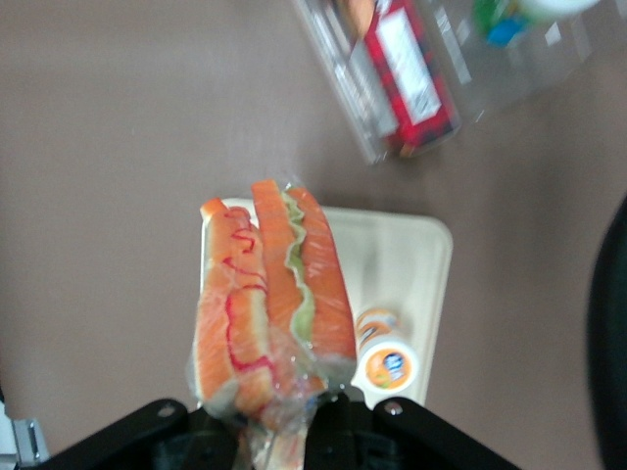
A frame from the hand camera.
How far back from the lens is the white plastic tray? ~0.413 meters
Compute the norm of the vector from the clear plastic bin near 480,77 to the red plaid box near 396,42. ~0.142 meters
